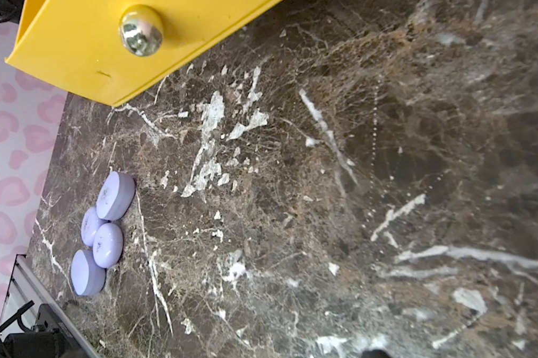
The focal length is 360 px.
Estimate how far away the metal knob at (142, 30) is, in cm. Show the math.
True size ≈ 2.1 cm
Edge pixels: (119, 30), (163, 30)
Size in the image = 163 − 119 = 44 px
Distance = focal length × true size ÷ size in the image = 360 × 2.1 ÷ 44 = 17.2 cm
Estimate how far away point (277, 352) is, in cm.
24.4
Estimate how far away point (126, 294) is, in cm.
40.0
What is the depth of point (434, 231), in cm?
19.0
